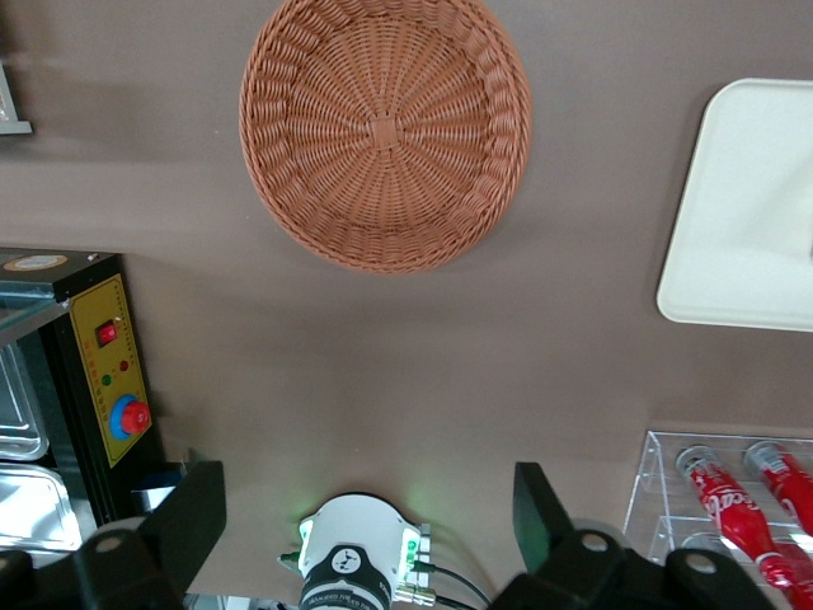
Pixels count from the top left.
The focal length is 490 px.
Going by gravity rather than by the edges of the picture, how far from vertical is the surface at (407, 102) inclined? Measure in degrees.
89
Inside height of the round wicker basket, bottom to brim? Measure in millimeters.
44
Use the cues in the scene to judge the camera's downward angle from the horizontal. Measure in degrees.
67
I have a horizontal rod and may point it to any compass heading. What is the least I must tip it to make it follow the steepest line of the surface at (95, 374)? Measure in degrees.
89
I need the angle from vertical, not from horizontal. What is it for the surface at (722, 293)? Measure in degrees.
89
